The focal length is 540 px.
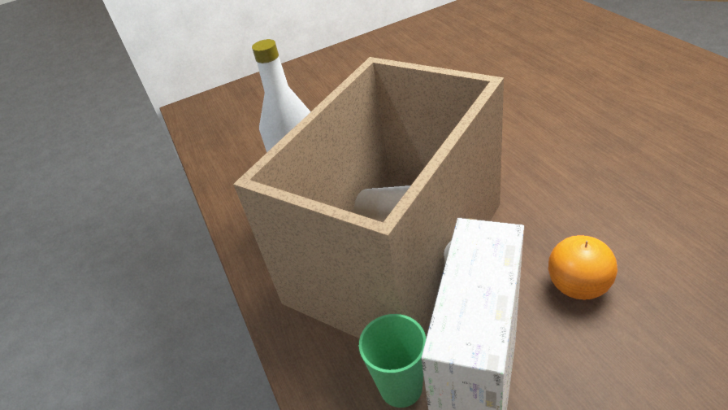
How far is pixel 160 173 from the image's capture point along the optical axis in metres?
2.158

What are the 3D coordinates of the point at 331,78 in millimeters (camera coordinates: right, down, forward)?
(-73, -280, 1198)

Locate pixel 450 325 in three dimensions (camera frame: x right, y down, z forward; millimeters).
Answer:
(72, 100, 449)

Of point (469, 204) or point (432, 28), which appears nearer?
point (469, 204)

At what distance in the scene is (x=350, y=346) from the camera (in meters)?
0.685

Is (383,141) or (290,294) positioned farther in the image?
(383,141)

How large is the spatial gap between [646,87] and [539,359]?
628 mm

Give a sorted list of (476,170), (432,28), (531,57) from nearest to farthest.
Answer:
1. (476,170)
2. (531,57)
3. (432,28)

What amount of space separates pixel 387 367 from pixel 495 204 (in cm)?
30.6

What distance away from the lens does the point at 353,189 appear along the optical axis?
2.659 feet

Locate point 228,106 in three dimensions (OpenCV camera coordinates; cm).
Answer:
(-29.4, -21.5, 117.5)

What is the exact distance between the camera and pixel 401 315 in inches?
23.35

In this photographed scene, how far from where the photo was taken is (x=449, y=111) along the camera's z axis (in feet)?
2.454

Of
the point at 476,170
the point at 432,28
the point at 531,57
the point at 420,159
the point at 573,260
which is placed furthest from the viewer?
the point at 432,28

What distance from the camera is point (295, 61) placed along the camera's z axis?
1.284 meters

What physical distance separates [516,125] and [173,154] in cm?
166.4

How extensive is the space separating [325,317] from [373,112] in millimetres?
307

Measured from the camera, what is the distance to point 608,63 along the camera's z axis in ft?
3.536

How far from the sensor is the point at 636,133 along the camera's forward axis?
90.7 cm

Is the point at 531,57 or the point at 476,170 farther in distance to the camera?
the point at 531,57

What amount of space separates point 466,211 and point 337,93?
0.230 m

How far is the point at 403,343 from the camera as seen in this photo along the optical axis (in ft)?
2.028

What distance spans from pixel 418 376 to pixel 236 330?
41.73 inches
